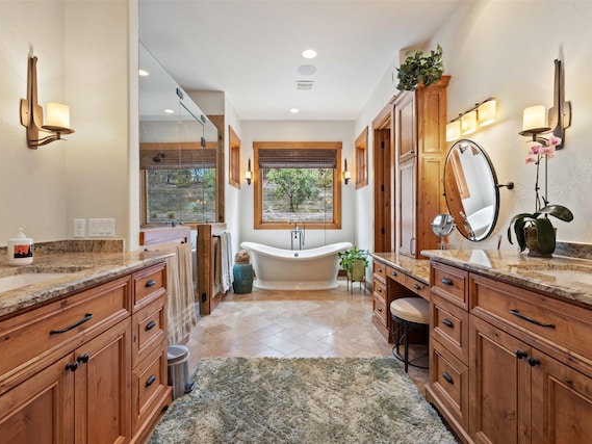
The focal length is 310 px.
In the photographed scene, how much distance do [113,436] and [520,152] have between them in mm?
2585

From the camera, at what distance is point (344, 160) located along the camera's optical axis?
5.65 metres

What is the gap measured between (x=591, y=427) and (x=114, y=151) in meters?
2.40

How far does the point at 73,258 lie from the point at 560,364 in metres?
2.11

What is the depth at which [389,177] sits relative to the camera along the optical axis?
422 centimetres

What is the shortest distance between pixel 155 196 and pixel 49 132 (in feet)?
2.46

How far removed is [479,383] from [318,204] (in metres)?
4.58

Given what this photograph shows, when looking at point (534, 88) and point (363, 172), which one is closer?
point (534, 88)

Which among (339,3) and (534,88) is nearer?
(534,88)

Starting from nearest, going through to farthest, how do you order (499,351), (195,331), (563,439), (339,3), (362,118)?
(563,439), (499,351), (339,3), (195,331), (362,118)

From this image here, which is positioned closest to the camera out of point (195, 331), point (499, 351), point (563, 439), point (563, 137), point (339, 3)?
point (563, 439)

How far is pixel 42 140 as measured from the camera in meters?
1.66

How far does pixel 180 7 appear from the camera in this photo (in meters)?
2.52

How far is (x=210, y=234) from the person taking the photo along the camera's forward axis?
11.8ft

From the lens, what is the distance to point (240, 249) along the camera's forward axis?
5379 mm

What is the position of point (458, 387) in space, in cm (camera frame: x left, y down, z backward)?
(-81, 82, -155)

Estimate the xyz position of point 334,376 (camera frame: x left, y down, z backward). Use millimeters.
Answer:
(-272, 1099, -2203)

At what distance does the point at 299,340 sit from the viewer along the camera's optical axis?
2.86 meters

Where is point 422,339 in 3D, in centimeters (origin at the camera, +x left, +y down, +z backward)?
(-113, 104, -277)

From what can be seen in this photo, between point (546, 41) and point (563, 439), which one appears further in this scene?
point (546, 41)

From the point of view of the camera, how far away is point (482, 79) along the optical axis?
2264mm

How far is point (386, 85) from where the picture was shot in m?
3.67

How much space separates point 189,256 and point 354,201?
3.53 metres
